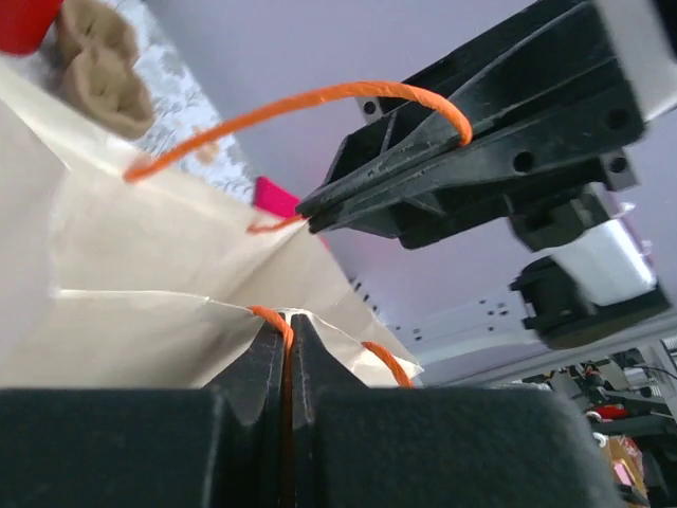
Tell me how far into the scene pixel 366,273 sits, measured from the camera.
Answer: ~95.9 cm
Tell me how far into the scene pixel 364,42 sits, measured from the camera.
Answer: ~78.7 cm
Tell me how far into the scene pixel 256,92 sits, measured from the camera.
Answer: ~88.7 cm
Tell me how far into the scene pixel 254,25 sits, measured from the camera.
Answer: ~83.7 cm
Tell me how far into the scene pixel 666,46 sits, measured from the camera.
Answer: ~17.5 cm
Tell me how far into the scene pixel 294,145 sits, measured from the camera.
Answer: ~90.1 cm
Guess how far pixel 536,150 is from the lens.
Answer: ~16.8 cm
